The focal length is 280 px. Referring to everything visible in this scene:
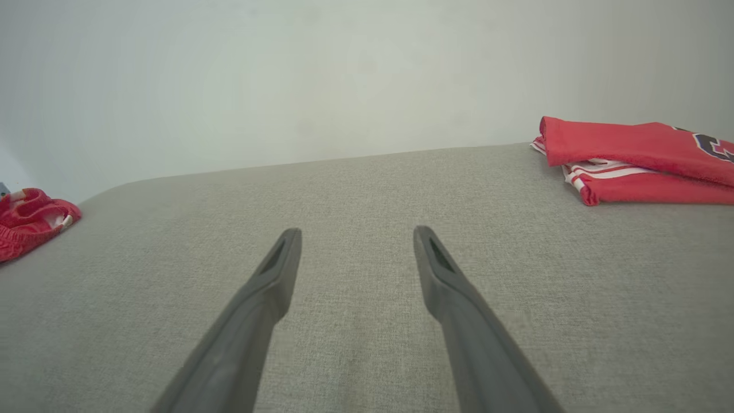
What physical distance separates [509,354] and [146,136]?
0.901 m

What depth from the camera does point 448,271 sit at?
0.086 meters

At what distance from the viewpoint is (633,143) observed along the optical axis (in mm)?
278

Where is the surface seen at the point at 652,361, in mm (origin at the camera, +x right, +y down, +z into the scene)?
(152, 72, 144)

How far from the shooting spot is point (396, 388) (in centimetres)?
15.7

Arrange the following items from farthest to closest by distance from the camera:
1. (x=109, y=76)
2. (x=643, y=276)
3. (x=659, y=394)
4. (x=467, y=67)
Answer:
(x=109, y=76)
(x=467, y=67)
(x=643, y=276)
(x=659, y=394)

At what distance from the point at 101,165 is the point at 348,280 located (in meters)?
0.946

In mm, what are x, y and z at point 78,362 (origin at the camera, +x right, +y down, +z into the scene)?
(-224, 103, 202)

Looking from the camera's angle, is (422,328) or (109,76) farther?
(109,76)

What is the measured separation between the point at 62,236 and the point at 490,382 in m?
0.564

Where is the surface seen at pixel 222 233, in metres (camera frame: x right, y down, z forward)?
(-0.156, 0.006, 0.296)

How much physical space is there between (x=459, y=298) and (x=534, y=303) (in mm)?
136

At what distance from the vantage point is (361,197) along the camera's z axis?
317 millimetres

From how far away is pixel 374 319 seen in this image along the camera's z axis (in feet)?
0.623

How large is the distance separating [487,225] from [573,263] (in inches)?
2.72

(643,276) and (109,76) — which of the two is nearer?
(643,276)

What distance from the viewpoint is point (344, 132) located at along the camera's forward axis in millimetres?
609

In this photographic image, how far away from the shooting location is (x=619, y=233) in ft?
0.712

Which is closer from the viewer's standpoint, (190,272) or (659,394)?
(659,394)

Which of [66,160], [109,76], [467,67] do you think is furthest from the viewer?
[66,160]

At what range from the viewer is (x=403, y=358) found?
0.168 meters

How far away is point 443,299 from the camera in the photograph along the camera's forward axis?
81 mm

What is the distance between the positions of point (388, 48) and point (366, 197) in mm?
358
